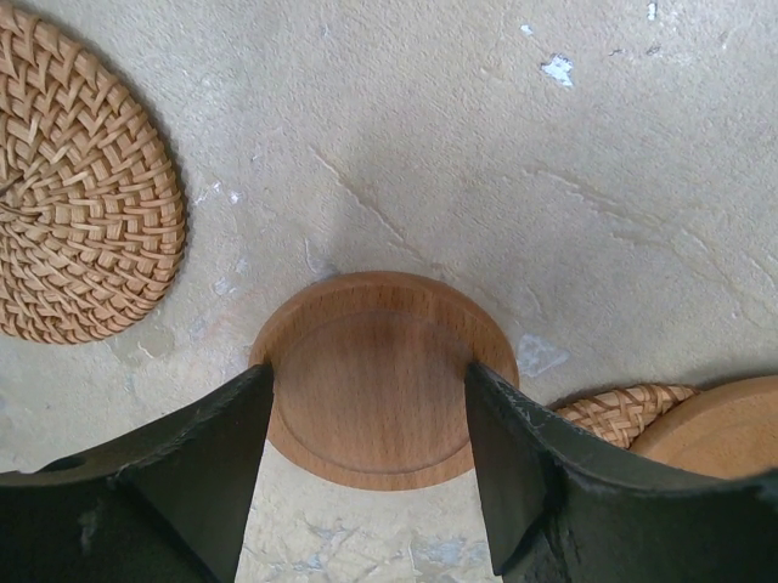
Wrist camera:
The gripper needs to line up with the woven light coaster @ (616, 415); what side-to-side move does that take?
right: 0.083 metres
